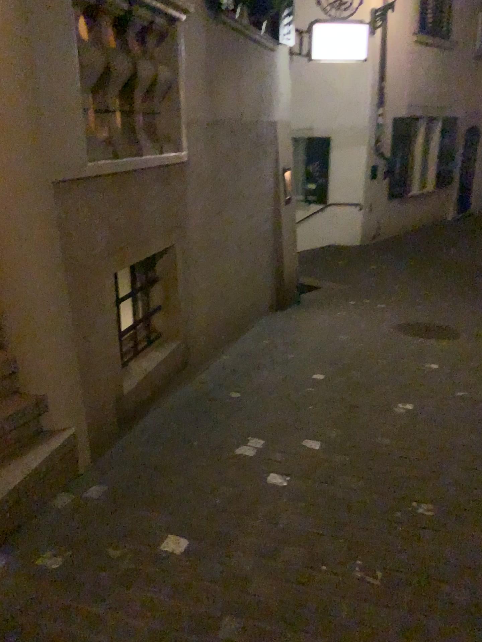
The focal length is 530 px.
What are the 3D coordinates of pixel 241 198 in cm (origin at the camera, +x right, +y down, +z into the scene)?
(1, -108, 495)

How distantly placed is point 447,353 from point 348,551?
3.23 metres

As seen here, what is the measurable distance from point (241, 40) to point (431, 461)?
11.9 feet

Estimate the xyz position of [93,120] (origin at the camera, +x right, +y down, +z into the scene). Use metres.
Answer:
(-0.72, -0.95, 2.61)

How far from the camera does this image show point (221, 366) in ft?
14.1

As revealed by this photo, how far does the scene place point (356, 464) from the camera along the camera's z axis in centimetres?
285

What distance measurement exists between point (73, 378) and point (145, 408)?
3.22 feet

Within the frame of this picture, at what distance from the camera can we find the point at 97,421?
274 cm

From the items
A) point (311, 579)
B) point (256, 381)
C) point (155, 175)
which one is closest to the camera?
point (311, 579)

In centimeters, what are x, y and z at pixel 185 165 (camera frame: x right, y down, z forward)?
(-37, -102, 364)

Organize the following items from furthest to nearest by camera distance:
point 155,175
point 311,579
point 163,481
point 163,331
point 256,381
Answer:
point 256,381, point 163,331, point 155,175, point 163,481, point 311,579

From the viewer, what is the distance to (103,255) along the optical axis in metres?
2.68

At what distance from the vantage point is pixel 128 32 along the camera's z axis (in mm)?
2838

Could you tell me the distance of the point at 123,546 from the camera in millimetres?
2068

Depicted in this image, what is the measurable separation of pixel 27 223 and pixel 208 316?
238 cm

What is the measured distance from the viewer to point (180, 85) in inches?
136

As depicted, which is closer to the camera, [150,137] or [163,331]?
[150,137]

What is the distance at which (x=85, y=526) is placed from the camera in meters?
2.17

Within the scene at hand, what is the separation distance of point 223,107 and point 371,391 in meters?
2.53

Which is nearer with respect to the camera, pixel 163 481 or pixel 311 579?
pixel 311 579

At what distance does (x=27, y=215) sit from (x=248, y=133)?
3.25 metres

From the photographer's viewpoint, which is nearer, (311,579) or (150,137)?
(311,579)

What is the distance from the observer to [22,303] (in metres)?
2.24
